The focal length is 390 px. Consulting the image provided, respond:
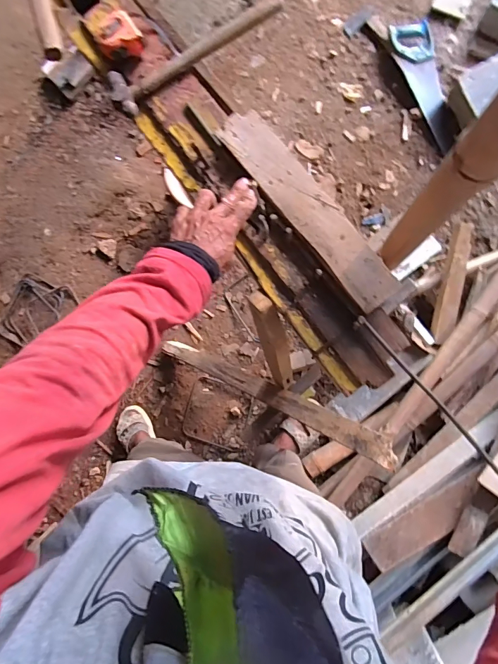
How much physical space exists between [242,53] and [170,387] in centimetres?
126.7

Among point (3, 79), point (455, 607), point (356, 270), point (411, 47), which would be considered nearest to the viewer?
point (356, 270)

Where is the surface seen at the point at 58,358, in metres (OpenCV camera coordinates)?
(-0.158, 0.023, 0.325)

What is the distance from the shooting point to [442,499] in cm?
110.2

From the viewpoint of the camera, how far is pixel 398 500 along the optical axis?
115.9 centimetres

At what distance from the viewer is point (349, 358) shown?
535mm

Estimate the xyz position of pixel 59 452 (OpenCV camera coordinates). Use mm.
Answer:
(-133, 85, 273)

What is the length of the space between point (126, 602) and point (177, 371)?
4.101 feet

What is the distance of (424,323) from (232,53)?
1197mm

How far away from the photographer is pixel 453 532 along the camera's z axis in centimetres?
106.8

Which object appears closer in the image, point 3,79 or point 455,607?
point 455,607

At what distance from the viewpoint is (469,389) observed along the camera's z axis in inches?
47.99

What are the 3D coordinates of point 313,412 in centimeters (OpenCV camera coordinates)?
(15.5, 19.5, 93.2)

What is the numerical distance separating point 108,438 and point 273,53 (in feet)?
5.161

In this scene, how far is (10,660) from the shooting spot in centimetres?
14.5

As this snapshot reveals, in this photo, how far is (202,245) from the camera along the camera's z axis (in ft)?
1.617

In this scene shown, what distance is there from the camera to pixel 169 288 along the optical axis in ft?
1.432

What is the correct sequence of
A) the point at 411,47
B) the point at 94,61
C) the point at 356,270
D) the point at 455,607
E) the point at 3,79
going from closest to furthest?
the point at 356,270 < the point at 94,61 < the point at 455,607 < the point at 411,47 < the point at 3,79

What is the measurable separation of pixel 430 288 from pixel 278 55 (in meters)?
1.023

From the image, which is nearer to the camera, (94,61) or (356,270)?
(356,270)

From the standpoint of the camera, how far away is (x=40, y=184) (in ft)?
5.229

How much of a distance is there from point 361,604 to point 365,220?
4.156 feet

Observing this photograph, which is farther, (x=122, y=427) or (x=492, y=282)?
(x=122, y=427)
